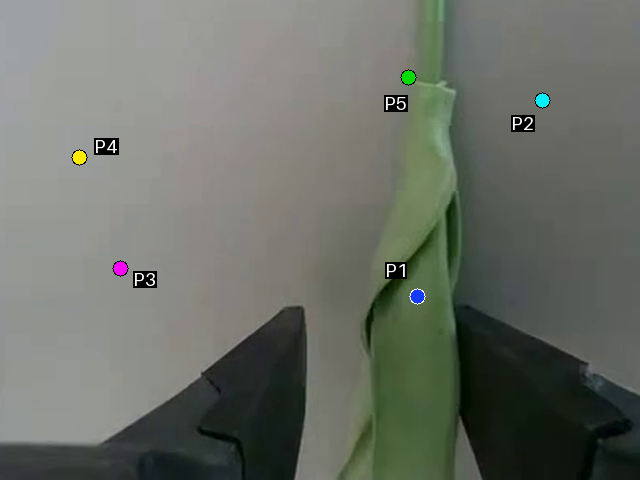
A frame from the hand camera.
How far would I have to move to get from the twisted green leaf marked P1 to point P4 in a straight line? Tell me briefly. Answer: 72 mm or so.
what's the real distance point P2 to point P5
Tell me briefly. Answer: I get 23 mm.
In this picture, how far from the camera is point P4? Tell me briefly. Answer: About 106 mm from the camera.
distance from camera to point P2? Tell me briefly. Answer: The depth is 89 mm.
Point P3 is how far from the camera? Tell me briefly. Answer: Roughly 115 mm.
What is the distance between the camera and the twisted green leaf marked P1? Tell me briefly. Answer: That's 95 mm.
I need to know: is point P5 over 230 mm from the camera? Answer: No.
